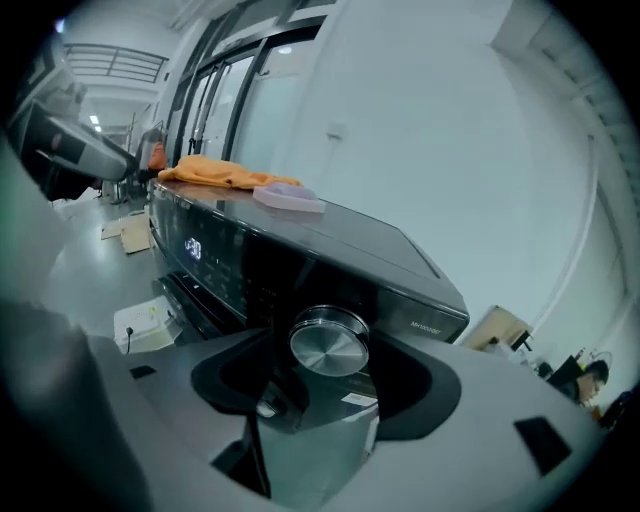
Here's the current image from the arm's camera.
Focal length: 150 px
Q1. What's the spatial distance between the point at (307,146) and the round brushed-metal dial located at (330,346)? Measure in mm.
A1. 1012 mm

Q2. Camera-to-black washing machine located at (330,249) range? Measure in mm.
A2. 108 mm

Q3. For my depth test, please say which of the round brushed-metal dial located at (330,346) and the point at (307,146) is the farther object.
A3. The point at (307,146)

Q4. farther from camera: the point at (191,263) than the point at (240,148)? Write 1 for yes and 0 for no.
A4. 0

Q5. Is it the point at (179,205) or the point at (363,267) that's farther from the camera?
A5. The point at (179,205)

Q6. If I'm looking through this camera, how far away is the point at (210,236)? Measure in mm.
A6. 135 mm

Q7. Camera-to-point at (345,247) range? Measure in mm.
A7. 120 mm

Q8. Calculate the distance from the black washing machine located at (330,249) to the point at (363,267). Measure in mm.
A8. 29 mm

